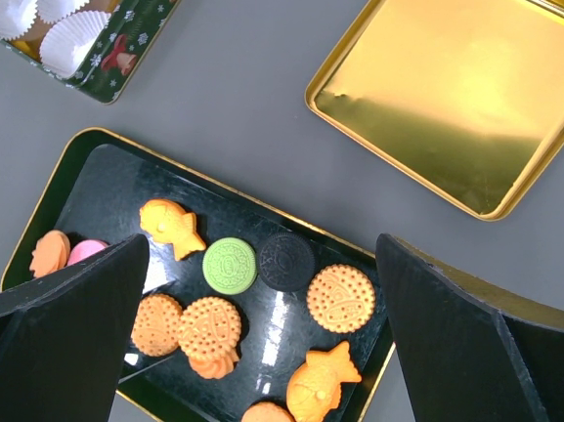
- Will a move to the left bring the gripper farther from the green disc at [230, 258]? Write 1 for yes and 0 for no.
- 0
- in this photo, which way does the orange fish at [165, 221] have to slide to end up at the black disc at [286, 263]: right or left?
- right
